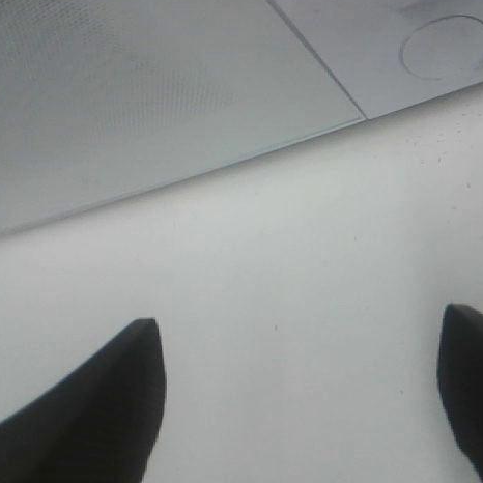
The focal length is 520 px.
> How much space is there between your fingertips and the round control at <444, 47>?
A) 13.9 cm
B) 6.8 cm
A
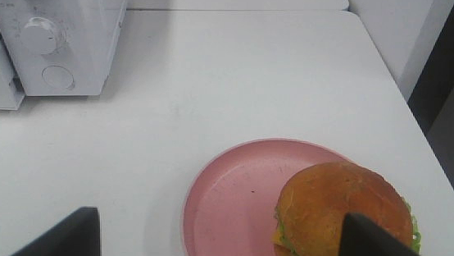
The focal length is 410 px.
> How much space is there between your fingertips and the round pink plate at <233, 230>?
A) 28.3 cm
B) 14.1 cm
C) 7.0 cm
A
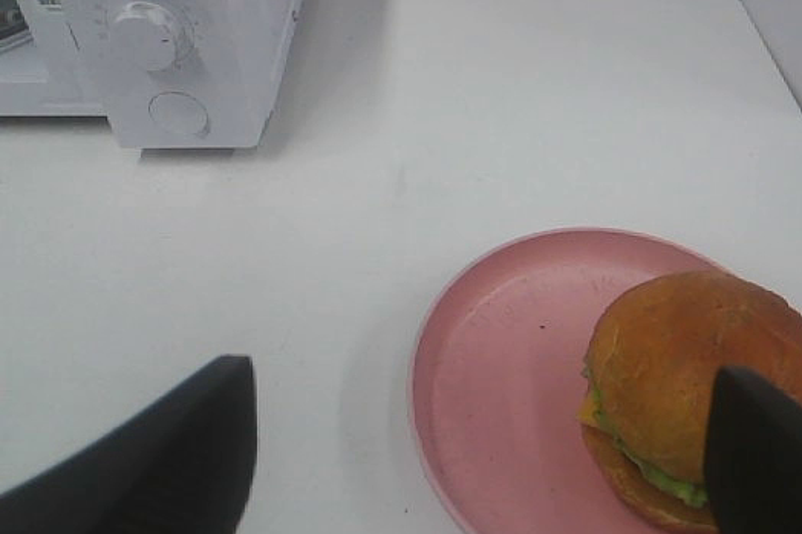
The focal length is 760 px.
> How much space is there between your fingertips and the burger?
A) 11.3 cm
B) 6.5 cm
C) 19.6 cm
C
